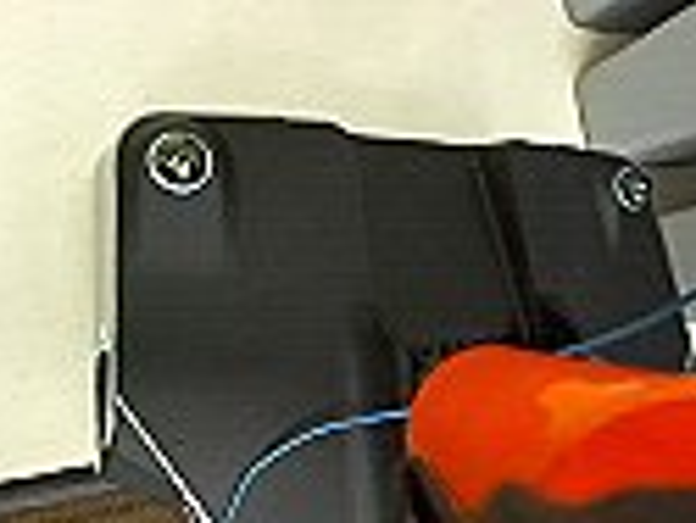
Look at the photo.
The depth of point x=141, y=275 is 41.2 cm.
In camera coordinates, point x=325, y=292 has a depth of 45.4 cm.
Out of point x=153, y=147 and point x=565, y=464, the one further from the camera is point x=153, y=147.
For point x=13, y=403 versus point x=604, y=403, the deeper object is point x=13, y=403.
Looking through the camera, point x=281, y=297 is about 44.1 cm away.
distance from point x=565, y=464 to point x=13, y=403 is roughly 69.8 cm
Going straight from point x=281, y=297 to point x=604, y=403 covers 33.9 cm.
